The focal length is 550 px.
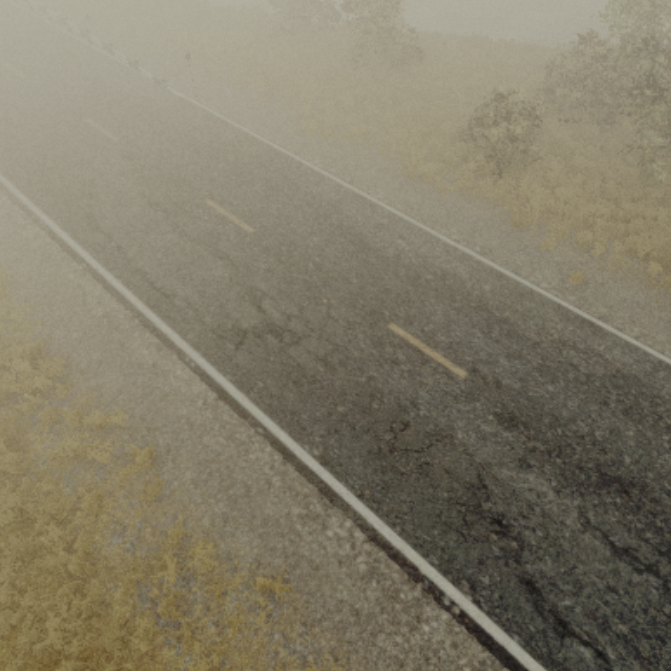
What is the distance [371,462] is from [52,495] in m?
5.88

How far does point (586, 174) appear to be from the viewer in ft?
56.2

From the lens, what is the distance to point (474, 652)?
915 centimetres

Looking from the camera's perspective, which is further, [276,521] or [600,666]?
[276,521]

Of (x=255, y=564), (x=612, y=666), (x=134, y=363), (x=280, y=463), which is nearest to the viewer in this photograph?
(x=612, y=666)

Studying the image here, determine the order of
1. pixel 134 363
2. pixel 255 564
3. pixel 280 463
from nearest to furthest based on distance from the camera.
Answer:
pixel 255 564 < pixel 280 463 < pixel 134 363

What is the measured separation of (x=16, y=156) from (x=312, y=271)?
1175 centimetres

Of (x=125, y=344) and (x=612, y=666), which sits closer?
(x=612, y=666)

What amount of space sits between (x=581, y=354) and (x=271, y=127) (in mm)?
13907

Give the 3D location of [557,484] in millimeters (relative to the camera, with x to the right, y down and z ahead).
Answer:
(4226, 2763, 10512)

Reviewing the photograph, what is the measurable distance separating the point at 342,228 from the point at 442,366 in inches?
219

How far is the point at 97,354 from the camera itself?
533 inches

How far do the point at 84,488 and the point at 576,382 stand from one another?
1022cm

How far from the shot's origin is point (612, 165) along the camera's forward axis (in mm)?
17605

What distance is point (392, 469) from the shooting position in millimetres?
11005

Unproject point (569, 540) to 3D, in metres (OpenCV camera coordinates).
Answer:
(4.15, 3.54, 9.88)

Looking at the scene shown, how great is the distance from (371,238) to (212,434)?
687cm

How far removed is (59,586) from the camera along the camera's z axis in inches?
411

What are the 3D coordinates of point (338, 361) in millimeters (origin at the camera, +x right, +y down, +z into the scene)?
(130, 517, 12686)

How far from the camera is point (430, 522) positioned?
10.3 meters

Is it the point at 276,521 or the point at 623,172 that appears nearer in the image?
the point at 276,521

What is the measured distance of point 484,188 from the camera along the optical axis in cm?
1669

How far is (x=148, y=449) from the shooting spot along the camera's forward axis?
1155 centimetres
